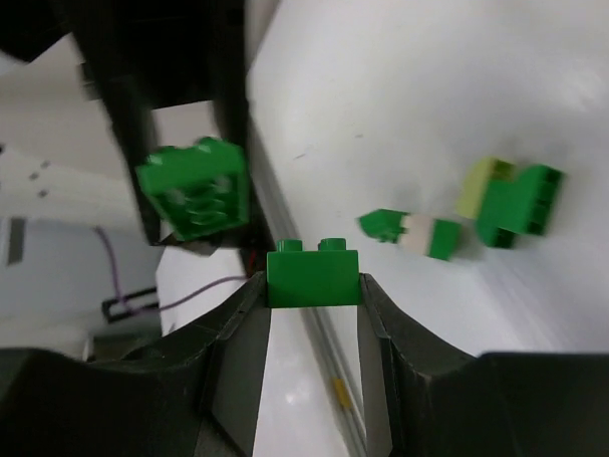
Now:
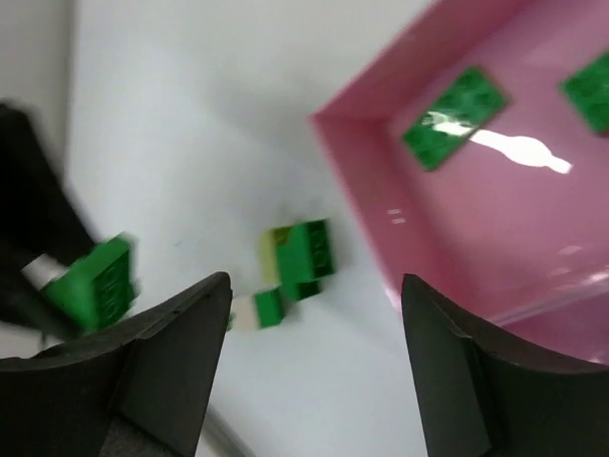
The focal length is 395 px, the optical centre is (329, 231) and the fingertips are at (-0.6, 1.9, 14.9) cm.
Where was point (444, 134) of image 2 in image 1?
out of view
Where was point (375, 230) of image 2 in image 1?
out of view
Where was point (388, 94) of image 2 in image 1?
out of view
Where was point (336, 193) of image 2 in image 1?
[597, 149]
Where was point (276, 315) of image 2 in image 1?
[448, 250]
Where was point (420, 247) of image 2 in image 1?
out of view
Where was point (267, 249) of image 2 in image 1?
[479, 177]
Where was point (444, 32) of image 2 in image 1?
out of view
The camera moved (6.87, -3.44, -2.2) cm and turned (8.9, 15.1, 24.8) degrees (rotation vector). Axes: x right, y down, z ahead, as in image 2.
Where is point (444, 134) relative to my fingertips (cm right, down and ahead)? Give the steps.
In image 1: out of view, so can't triangulate
Estimated depth ~ 25.1 cm
Right of the camera = (x - centre x) * depth / focal length = (444 - 329) * 25.1 / 395 = 7.3 cm
Down from the camera = (y - centre y) * depth / focal length = (134 - 231) * 25.1 / 395 = -6.2 cm
Offset = (right, down, depth) - fingertips = (7.3, -6.2, 25.1) - (-0.6, 1.9, 14.9) = (7.9, -8.1, 10.2) cm
If I closed now, would that point be between the fingertips? no
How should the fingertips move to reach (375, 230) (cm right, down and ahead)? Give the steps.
In image 1: out of view, so can't triangulate
Estimated depth ~ 22.6 cm
Right of the camera = (x - centre x) * depth / focal length = (375 - 329) * 22.6 / 395 = 2.6 cm
Down from the camera = (y - centre y) * depth / focal length = (230 - 231) * 22.6 / 395 = -0.1 cm
Offset = (right, down, depth) - fingertips = (2.6, -0.1, 22.6) - (-0.6, 1.9, 14.9) = (3.2, -2.0, 7.7) cm
If I closed now, would that point be between the fingertips? no
